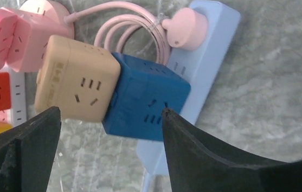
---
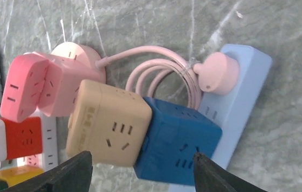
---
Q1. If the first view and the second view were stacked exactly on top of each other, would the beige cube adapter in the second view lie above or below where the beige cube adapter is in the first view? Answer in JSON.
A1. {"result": "below"}

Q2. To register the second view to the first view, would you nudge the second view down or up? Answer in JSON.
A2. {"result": "up"}

